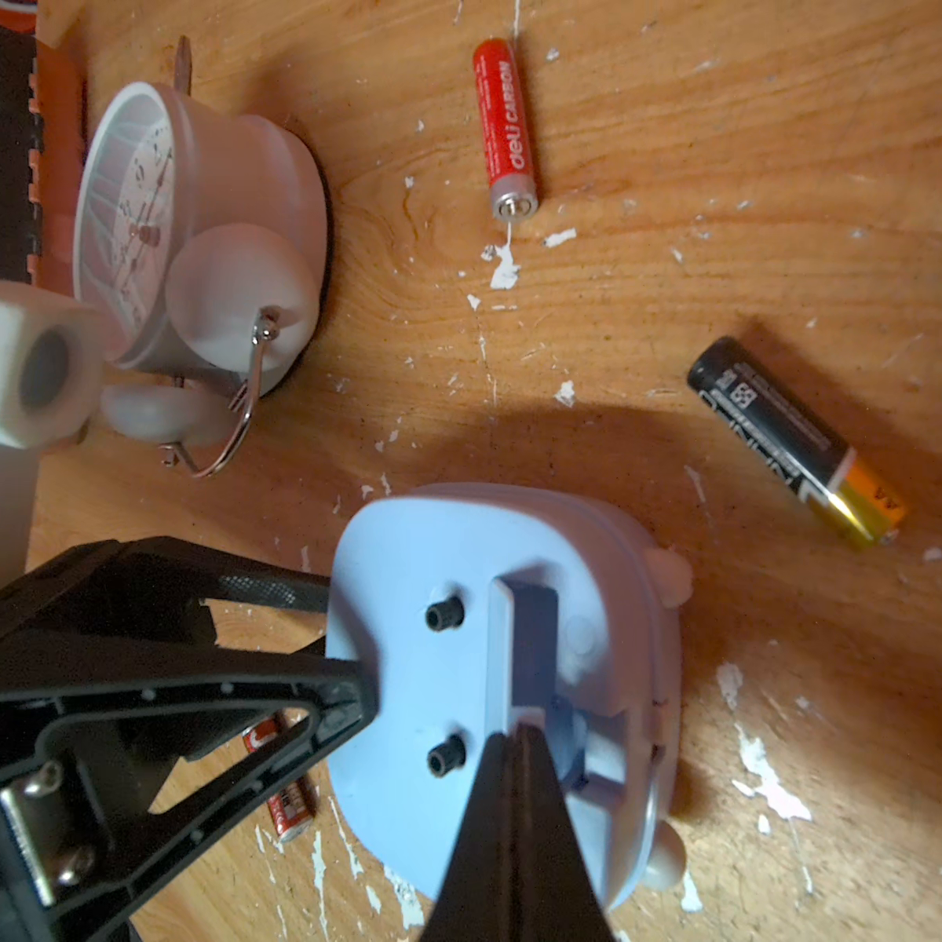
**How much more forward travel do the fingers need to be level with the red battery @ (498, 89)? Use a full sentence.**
Depth-wise, along the approach, the red battery @ (498, 89) lies in front of the fingers by 11.8 cm.

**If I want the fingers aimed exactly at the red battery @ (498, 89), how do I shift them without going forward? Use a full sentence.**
The in-plane displacement between the gripper axis and the red battery @ (498, 89) amounts to 0.7 cm left and 10.9 cm up.

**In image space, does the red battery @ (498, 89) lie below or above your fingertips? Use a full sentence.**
In the camera image, the red battery @ (498, 89) is above the fingertips.

